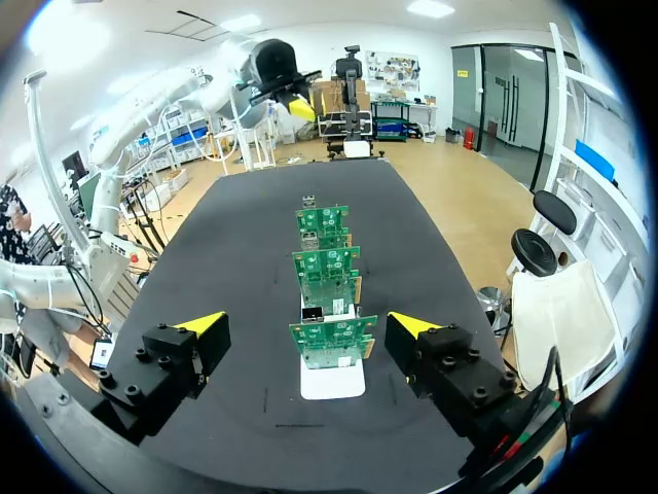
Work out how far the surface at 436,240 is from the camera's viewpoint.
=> It's roughly 0.41 m from the lens.
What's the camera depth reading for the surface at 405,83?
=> Estimated at 3.11 m.
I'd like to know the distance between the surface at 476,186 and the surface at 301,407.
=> About 2.85 m, straight-line.
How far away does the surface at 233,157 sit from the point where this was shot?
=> 3.46 m or so.
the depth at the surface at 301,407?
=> The depth is 0.21 m.
